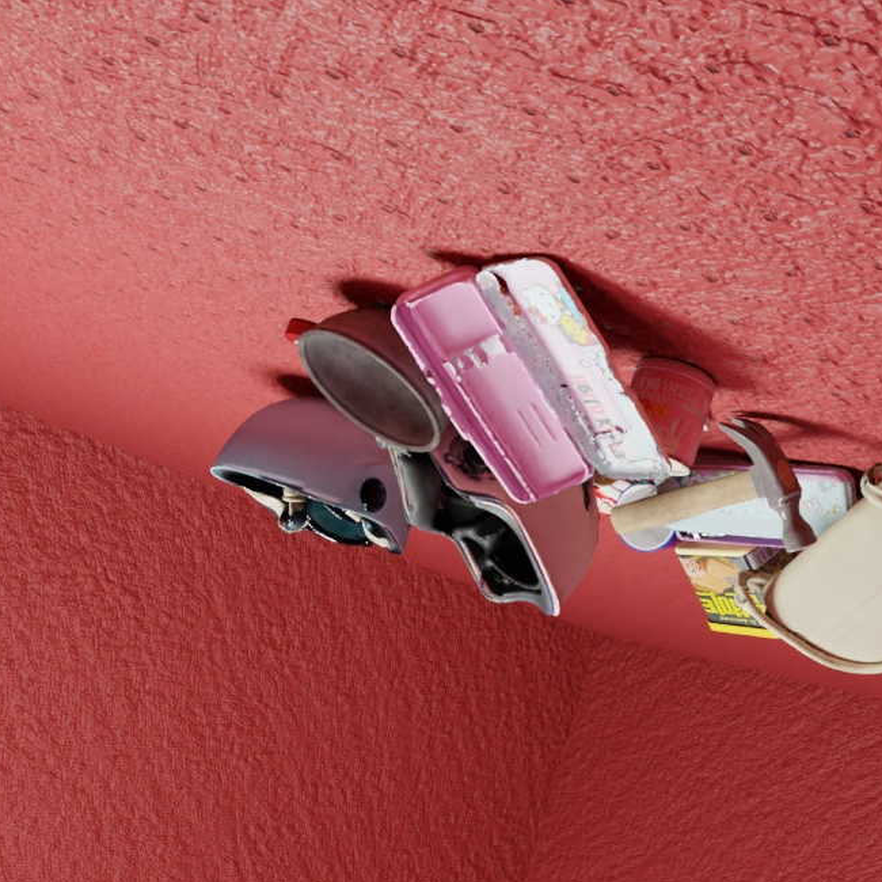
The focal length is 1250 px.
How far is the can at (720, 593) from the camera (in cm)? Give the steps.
Edges: (674, 549), (781, 549)
Real size ≈ 11.1 cm
Size in pixels = 781 - 674 = 107 px
Distance = focal length · real size / size in pixels = 1250 · 11.1 / 107 = 129.7 cm
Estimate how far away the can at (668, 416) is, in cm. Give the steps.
Edges: (672, 358), (672, 476)
Real size ≈ 9.3 cm
Size in pixels = 476 - 358 = 118 px
Distance = focal length · real size / size in pixels = 1250 · 9.3 / 118 = 98.5 cm
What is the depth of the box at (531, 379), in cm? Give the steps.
Edges: (457, 268), (581, 484)
Real size ≈ 18.2 cm
Size in pixels = √((581 - 457)² + (484 - 268)²) = 249 px
Distance = focal length · real size / size in pixels = 1250 · 18.2 / 249 = 91.4 cm
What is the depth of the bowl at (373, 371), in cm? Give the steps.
Edges: (334, 314), (415, 451)
Real size ≈ 13.6 cm
Size in pixels = √((415 - 334)² + (451 - 314)²) = 159 px
Distance = focal length · real size / size in pixels = 1250 · 13.6 / 159 = 106.9 cm
